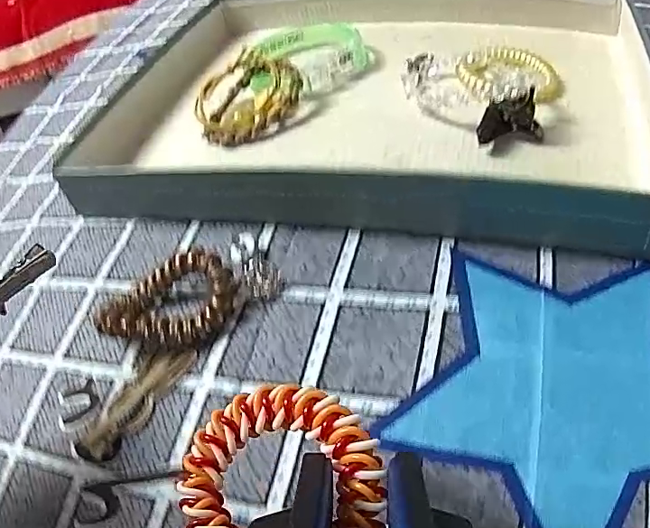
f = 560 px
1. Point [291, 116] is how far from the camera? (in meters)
Somewhere near 0.298 m.
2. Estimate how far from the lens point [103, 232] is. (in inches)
About 10.8 in from the camera.
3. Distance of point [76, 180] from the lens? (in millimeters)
Close to 261 mm.
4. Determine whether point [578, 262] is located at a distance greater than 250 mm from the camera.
no
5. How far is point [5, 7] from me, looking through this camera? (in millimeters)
It's roughly 1289 mm from the lens.
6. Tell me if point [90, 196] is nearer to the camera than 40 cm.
yes
